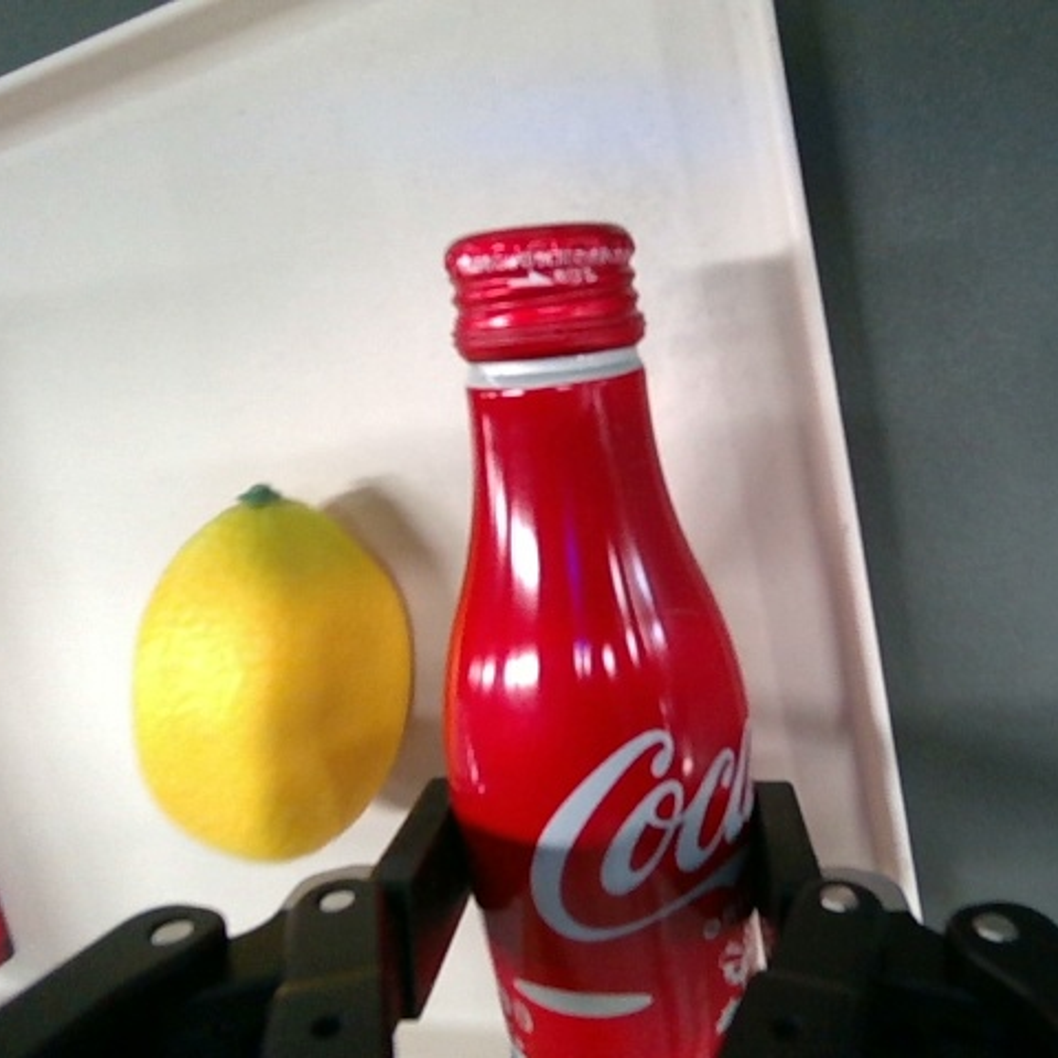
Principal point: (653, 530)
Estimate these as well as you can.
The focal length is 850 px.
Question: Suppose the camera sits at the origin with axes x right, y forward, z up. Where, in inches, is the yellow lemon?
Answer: (-3.0, 6.6, -1.0)

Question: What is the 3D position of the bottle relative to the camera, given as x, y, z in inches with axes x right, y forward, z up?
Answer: (-0.3, 4.8, -1.0)

